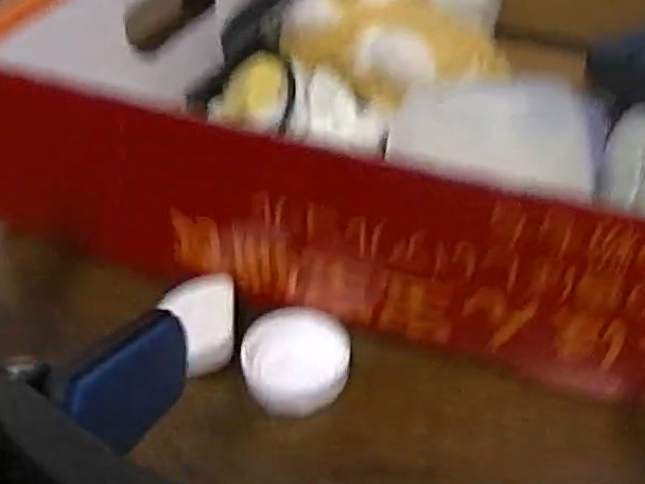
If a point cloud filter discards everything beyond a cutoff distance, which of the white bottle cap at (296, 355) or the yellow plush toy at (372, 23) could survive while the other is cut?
the white bottle cap
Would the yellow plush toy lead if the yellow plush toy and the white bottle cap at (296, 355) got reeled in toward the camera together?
no
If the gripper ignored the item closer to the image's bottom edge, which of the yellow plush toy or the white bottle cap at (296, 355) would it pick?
the yellow plush toy
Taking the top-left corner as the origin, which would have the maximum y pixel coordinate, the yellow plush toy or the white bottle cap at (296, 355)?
the white bottle cap
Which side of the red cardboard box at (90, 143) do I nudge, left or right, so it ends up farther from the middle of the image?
right
